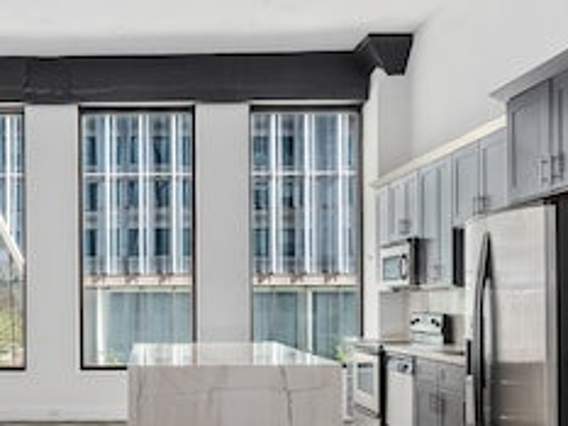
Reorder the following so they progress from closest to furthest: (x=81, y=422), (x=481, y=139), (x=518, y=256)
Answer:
(x=518, y=256) < (x=481, y=139) < (x=81, y=422)

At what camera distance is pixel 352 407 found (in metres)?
7.37

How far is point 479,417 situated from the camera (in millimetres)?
4187

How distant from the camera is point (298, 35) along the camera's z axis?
24.6 feet

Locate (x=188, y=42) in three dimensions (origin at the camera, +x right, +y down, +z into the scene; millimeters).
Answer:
(-965, -1641, 7503)

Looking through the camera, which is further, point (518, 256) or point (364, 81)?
point (364, 81)

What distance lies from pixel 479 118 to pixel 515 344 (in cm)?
284

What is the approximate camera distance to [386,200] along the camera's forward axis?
739cm

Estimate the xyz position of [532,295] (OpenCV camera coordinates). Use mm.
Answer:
(1163, 422, 3893)

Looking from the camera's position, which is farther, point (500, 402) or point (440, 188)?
point (440, 188)

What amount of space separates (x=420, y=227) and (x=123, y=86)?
128 inches

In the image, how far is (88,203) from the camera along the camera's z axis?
25.4 ft

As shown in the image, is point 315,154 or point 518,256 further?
point 315,154

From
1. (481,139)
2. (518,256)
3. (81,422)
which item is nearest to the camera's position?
(518,256)

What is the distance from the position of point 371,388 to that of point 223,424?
265 cm

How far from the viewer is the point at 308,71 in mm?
7933

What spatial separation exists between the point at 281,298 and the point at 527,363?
4.24 metres

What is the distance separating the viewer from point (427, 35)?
740 centimetres

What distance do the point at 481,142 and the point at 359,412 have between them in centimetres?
274

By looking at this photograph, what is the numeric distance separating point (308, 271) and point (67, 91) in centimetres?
311

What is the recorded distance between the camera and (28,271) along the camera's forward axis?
289 inches

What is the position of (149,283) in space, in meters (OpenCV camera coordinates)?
(-1.43, 0.75, 7.79)

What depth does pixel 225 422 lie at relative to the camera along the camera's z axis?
4.20m
